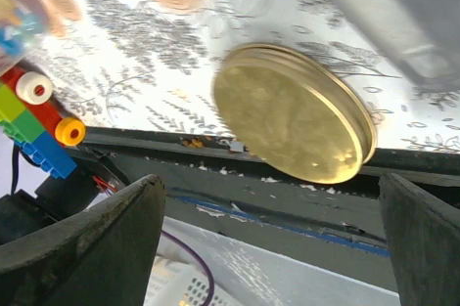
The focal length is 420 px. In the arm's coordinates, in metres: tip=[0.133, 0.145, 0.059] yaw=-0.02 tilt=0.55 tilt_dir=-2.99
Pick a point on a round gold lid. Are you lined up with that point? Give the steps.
Round gold lid: pixel (296, 115)
Where the gripper would land: (331, 92)
Offset right in the picture ≈ -0.014 m
Offset up in the picture ≈ -0.020 m
Picture right, in the arm's axes = (cos(yaw), sin(yaw)) = (cos(-0.02), sin(-0.02)) = (1.000, -0.020)
Picture up, in the arm's axes = (-sin(yaw), cos(yaw)) = (0.020, 1.000)
Move = offset right · picture right + offset up · picture up = -0.014 · (1.000, -0.020) + (-0.020) · (0.020, 1.000) = (-0.014, -0.020) m
New position = tip + move = (0.133, 0.145) + (-0.014, -0.020) = (0.119, 0.125) m
Distance to move = √((-0.014)² + (-0.020)²) = 0.024 m
Lined up (within 0.02 m)? 0.024 ≥ 0.02, so no
